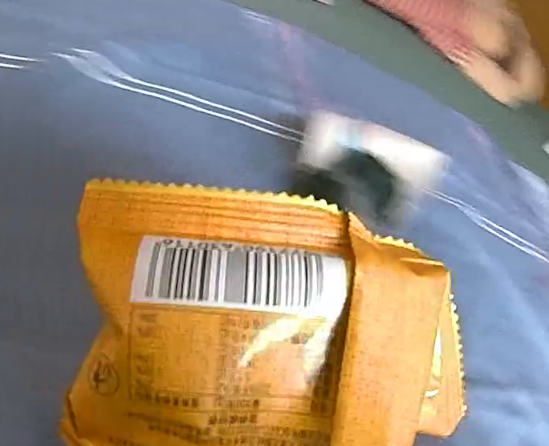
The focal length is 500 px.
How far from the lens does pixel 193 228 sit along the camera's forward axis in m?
0.099

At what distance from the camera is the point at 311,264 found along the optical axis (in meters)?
0.094

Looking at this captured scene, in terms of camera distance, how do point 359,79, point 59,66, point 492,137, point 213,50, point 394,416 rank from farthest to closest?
point 492,137
point 359,79
point 213,50
point 59,66
point 394,416

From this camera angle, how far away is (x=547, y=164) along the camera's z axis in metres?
0.936

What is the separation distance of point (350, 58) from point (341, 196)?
0.377 metres

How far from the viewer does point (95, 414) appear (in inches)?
3.60

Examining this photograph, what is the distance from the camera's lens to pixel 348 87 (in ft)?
1.792

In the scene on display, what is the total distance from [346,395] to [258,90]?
37.9cm

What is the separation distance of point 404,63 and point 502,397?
0.598m

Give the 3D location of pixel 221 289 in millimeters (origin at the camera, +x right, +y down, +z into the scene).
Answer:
(-10, 13, 92)

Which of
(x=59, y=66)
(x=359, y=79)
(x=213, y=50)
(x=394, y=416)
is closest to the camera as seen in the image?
(x=394, y=416)

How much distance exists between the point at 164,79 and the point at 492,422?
0.351 metres

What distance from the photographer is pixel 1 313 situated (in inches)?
7.36

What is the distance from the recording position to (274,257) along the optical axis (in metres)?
0.095

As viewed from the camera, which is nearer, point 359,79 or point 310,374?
point 310,374

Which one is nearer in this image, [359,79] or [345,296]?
[345,296]

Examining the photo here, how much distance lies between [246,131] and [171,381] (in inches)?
11.94

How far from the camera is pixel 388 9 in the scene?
989 millimetres

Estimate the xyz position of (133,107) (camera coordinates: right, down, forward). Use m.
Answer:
(-0.095, -0.082, 0.326)

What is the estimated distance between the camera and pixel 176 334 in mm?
90

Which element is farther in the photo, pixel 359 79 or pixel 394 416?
pixel 359 79

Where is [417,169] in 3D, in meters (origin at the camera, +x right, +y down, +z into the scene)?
(0.095, -0.038, 0.322)

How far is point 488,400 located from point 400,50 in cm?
67.6
